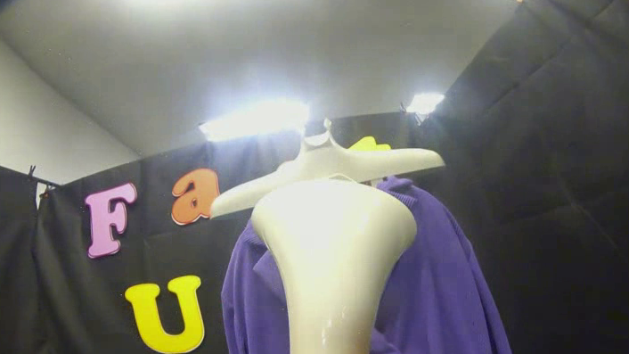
How do the garment steamer at (327,308) and pixel (230,102) compare, which is closer to the camera?
(A) the garment steamer at (327,308)
(B) pixel (230,102)
A
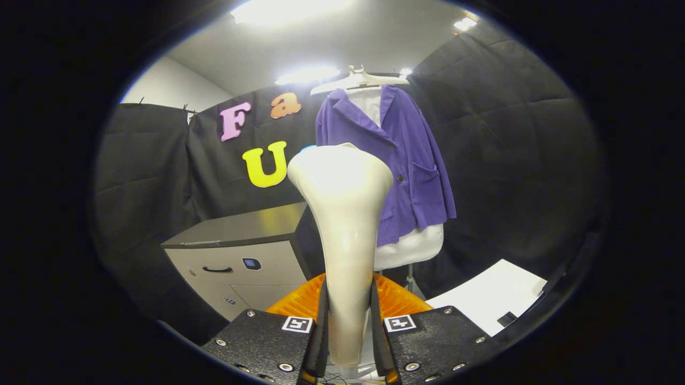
How do the garment steamer at (342,214) and the purple jacket at (396,171) compare, which is closer to the camera?
(A) the purple jacket
(B) the garment steamer
B
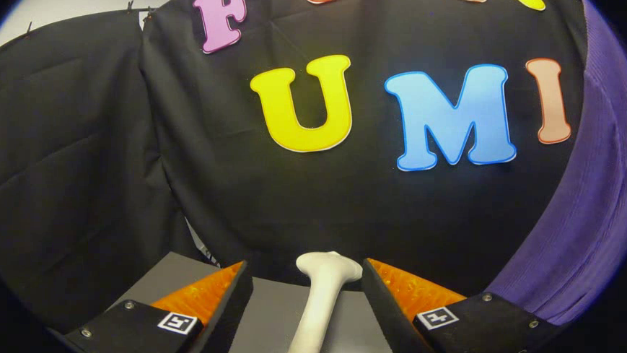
How do pixel (169,89) and pixel (223,241) compare, which is closer to the camera?
(A) pixel (169,89)
(B) pixel (223,241)
A
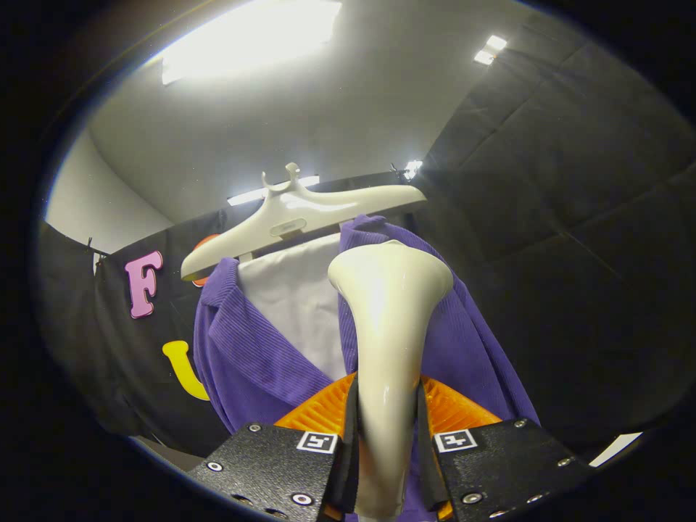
How do the white backing board at (298,304) and the cream garment steamer at (388,326) compare, which is closer to the camera?
(A) the white backing board
(B) the cream garment steamer
B
